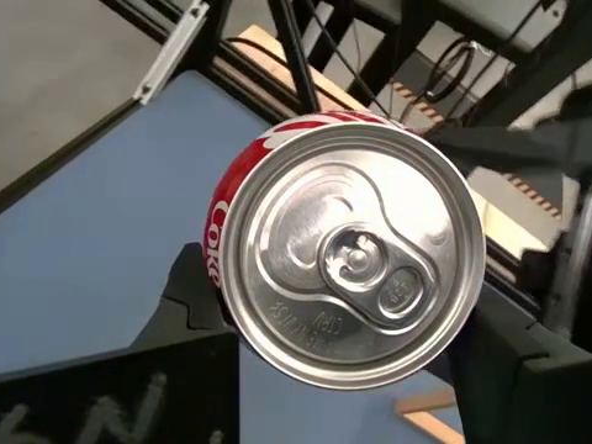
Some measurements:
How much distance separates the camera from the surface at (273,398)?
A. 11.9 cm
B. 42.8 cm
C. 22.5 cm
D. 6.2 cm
B. 42.8 cm
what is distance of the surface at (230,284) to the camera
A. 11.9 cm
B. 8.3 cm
B. 8.3 cm
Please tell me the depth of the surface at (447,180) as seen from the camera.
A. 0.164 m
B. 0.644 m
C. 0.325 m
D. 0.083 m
D. 0.083 m
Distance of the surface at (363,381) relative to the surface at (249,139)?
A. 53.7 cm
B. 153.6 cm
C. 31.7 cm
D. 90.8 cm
A. 53.7 cm
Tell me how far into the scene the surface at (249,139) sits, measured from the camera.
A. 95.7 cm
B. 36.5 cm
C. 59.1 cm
C. 59.1 cm
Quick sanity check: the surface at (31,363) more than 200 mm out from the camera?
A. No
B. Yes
B. Yes
